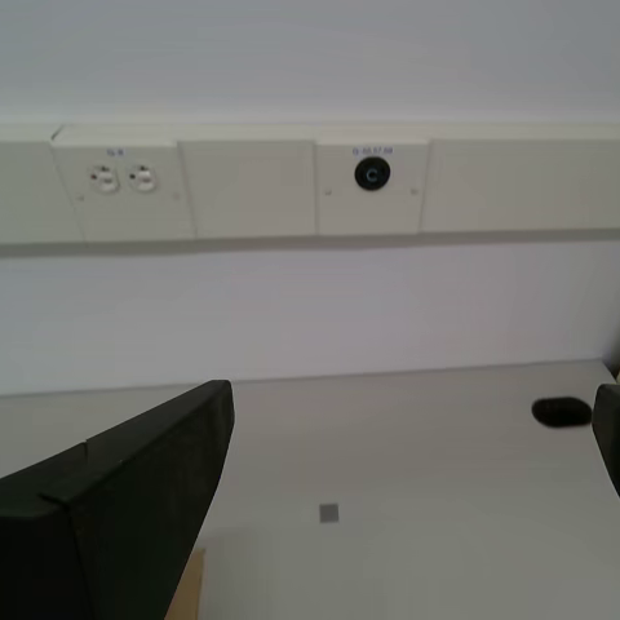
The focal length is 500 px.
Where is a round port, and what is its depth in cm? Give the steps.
Position in the image: (372, 173)
Edges: (360, 185), (385, 160)
Apparent span = √((385 - 360)² + (185 - 160)²) = 35 px
Physical span ≈ 4.1 cm
Depth = focal length · physical span / apparent span = 500 · 4.1 / 35 = 58.6 cm
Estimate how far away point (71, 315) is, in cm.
69.1
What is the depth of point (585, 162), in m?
0.604
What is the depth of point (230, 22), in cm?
49.4
